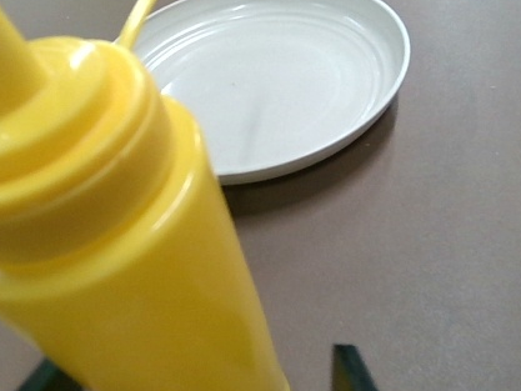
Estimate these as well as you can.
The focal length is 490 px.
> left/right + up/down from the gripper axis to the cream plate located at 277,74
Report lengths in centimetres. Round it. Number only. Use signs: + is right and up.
3, 11
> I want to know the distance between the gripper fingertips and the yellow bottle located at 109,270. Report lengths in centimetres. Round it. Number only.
10
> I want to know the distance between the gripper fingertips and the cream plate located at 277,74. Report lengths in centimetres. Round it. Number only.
20
